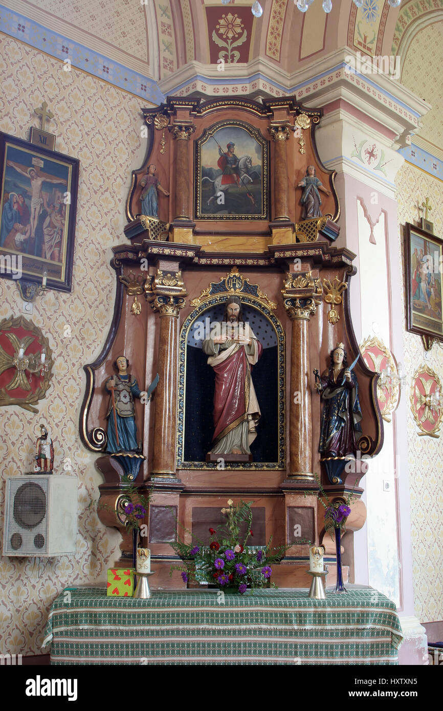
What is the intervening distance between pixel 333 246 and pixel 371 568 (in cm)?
362

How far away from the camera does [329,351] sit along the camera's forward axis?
27.3ft

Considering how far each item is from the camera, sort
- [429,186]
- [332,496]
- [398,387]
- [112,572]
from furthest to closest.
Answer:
[429,186]
[398,387]
[332,496]
[112,572]

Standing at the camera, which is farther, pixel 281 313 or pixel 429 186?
pixel 429 186

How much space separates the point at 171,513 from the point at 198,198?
3.60 meters

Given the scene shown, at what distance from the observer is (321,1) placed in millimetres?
9711

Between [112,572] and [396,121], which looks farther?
[396,121]

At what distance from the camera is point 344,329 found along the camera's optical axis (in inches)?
333

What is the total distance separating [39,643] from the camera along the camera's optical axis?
23.4ft

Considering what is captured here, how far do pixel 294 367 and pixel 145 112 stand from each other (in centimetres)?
364

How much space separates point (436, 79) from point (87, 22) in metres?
5.84

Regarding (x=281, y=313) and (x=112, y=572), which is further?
(x=281, y=313)

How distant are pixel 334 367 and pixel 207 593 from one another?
2.82 m

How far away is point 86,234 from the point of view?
841cm

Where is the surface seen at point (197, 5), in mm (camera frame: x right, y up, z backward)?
(-303, 4367, -9344)

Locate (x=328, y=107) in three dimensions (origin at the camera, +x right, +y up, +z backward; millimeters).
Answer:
(1333, 3098, -9352)

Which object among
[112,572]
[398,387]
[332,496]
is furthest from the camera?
[398,387]

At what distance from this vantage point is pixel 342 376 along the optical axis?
804 cm

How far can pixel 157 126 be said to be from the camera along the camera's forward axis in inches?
354

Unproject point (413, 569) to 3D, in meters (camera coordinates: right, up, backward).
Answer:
(2.50, -2.78, -9.73)

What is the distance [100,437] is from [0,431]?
1093 mm

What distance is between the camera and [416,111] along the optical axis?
9992 mm

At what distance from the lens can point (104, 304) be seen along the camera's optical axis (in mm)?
8383
